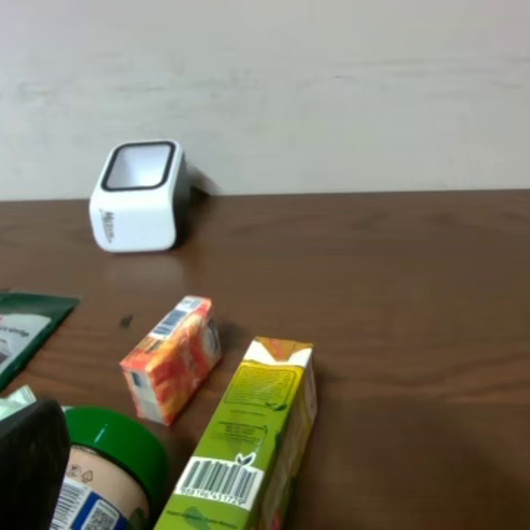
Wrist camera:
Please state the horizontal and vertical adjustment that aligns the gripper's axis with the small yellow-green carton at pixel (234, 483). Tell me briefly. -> Shift 28 millimetres left and 101 millimetres down.
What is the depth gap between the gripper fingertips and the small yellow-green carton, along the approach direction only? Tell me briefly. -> Approximately 75 millimetres.
